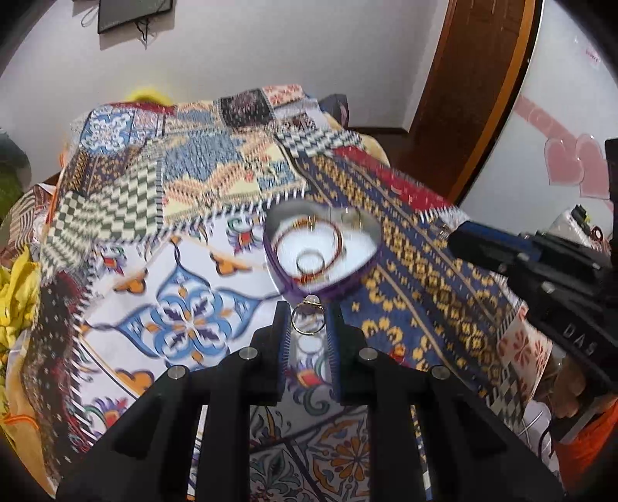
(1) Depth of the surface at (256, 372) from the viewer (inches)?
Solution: About 2.9 inches.
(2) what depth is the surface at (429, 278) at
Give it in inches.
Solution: Approximately 7.8 inches.
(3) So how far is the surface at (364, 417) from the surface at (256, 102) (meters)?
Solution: That's roughly 0.730 meters.
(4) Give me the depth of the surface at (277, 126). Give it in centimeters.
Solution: Around 56.4 centimeters.
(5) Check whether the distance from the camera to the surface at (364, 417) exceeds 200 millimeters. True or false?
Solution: False
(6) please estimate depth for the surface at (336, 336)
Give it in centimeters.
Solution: 9.3 centimeters, roughly.
